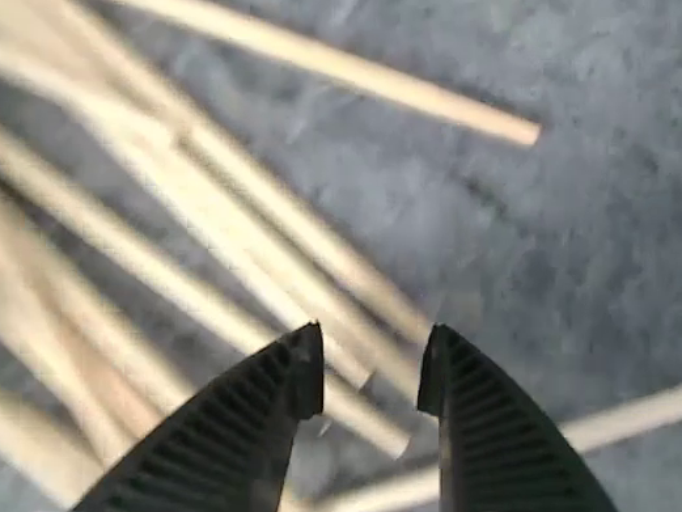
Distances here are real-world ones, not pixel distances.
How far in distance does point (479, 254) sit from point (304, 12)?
69 mm

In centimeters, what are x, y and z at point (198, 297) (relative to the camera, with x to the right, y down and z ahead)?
(-3.4, 1.0, 14.4)

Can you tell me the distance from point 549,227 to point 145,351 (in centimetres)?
10.2

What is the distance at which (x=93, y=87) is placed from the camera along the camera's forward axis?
0.137 m

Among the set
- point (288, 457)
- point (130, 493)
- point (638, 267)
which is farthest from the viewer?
point (638, 267)

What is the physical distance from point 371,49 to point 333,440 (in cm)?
9.5

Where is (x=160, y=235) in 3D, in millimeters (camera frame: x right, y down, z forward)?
(-44, -5, 146)

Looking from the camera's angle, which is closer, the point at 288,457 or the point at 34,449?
the point at 288,457

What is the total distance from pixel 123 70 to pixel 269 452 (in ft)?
0.302

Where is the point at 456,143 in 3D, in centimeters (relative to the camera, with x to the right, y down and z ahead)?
(2.7, -2.6, 13.7)

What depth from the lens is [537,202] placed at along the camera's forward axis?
0.138m

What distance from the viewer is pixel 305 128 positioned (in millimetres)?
139

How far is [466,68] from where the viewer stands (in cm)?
13.4

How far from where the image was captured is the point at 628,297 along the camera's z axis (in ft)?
0.458

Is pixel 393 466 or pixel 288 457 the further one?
pixel 393 466

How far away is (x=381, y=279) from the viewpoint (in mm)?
144

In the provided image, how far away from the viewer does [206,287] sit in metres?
0.147

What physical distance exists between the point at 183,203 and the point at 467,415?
81mm

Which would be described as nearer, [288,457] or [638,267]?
[288,457]

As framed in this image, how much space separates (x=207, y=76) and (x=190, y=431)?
3.26 inches

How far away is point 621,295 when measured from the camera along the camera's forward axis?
0.459ft

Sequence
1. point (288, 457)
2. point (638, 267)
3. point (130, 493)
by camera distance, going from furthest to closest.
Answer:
point (638, 267), point (288, 457), point (130, 493)

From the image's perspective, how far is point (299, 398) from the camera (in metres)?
0.115
